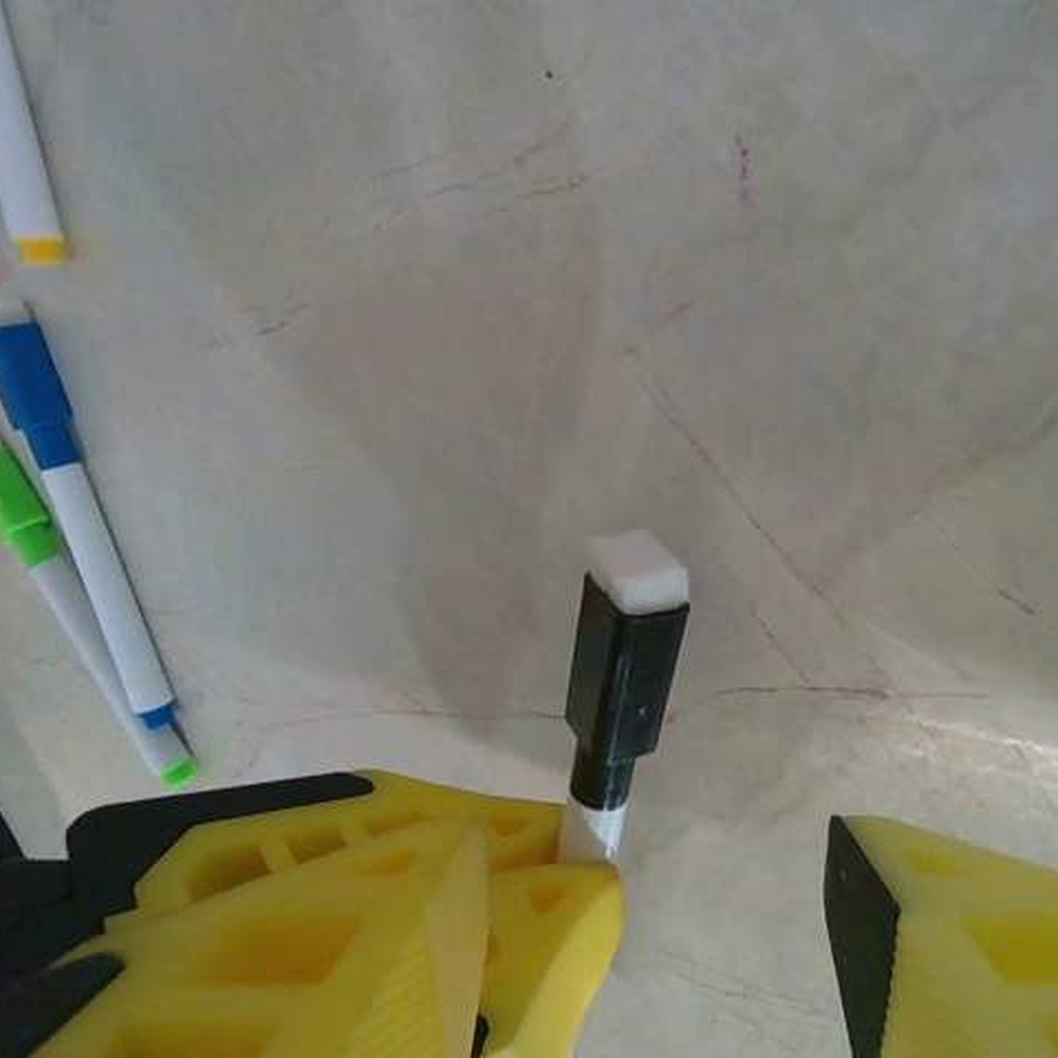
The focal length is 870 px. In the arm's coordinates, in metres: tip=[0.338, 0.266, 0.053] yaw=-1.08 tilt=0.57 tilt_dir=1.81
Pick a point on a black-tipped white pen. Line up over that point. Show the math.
Black-tipped white pen: at (633, 618)
Going straight down, the gripper lands at: (803, 700)
Offset right in the image ≈ -0.014 m
Offset up in the image ≈ 0.018 m
Image right, in the arm's axes = (cos(yaw), sin(yaw)) = (cos(-1.08), sin(-1.08)) = (0.471, -0.882)
Image up, in the arm's axes = (-sin(yaw), cos(yaw)) = (0.882, 0.471)
Move = offset right × image right + offset up × image up = -0.014 × (0.471, -0.882) + 0.018 × (0.882, 0.471) = (0.009, 0.021) m
New position = tip + move = (0.338, 0.266) + (0.009, 0.021) = (0.347, 0.287) m
Distance to move = √(0.009² + 0.021²) = 0.023 m
Lined up already (within 0.02 m)? 0.023 ≥ 0.02, so no
